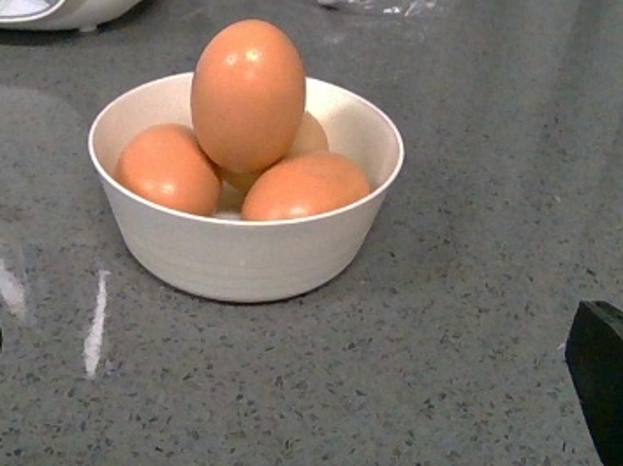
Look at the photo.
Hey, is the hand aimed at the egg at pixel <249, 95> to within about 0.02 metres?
No
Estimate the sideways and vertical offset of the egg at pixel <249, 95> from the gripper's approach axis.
0.4 centimetres right; 3.3 centimetres down.
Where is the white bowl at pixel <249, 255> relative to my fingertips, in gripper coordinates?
0.3 centimetres right; 7.1 centimetres down; 10.7 centimetres forward.
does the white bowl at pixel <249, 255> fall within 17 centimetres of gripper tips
Yes
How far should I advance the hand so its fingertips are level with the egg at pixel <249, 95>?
14.7 centimetres forward.
